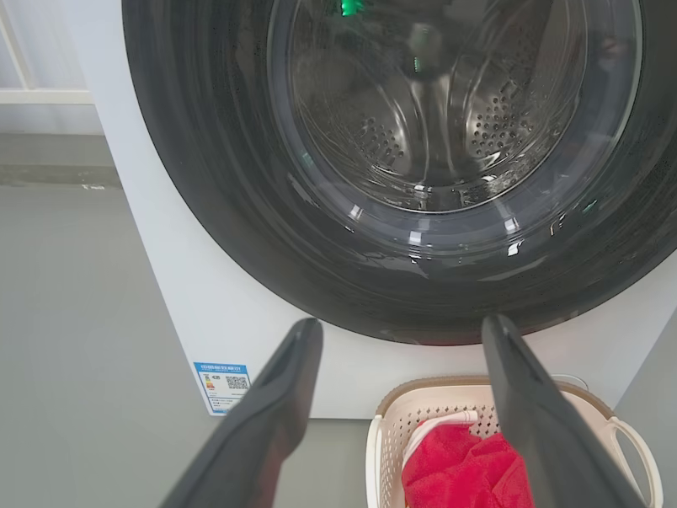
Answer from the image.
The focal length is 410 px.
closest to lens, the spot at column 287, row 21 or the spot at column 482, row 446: The spot at column 287, row 21.
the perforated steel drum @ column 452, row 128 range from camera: 37.5 cm.
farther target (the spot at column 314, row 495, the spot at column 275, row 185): The spot at column 314, row 495.
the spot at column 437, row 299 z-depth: 40.3 cm.
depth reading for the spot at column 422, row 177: 40.6 cm.
